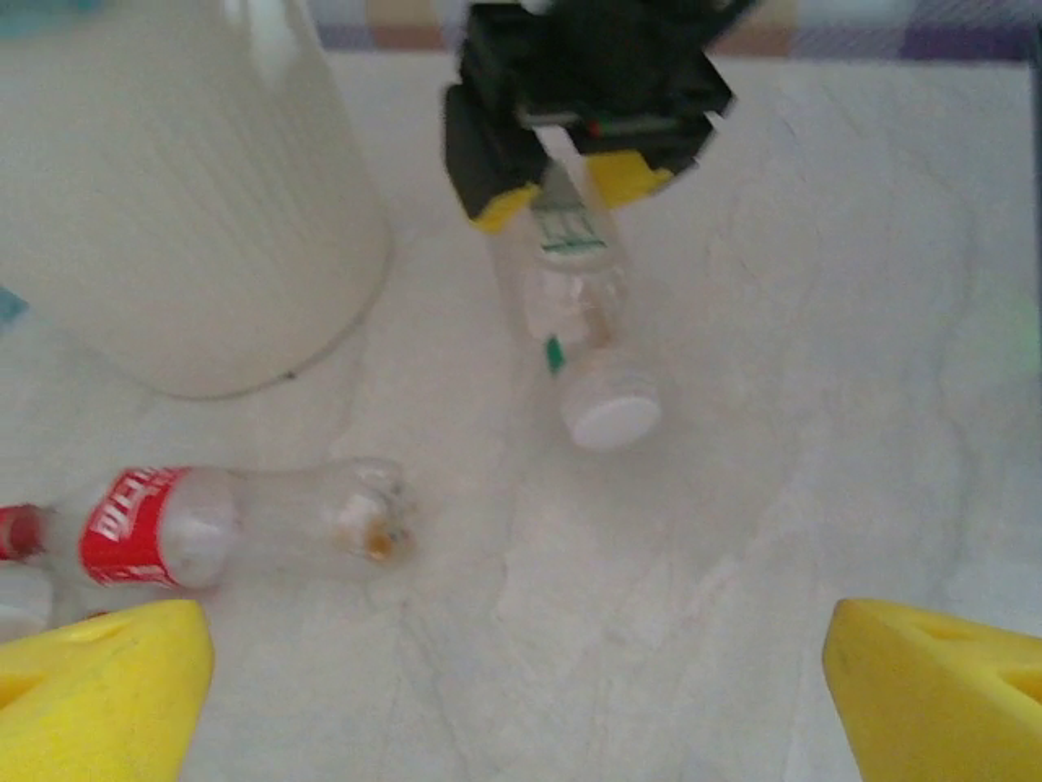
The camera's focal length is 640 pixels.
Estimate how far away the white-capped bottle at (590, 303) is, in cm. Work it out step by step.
Physical span ≈ 5.3 cm
Edges: (521, 329), (628, 289)
Apparent span = √((628 - 521)² + (329 - 289)²) = 114 px
Depth = focal length · physical span / apparent span = 640 · 5.3 / 114 = 29.8 cm
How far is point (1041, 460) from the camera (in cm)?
30.4
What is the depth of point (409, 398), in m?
0.397
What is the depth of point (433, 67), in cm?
59.5
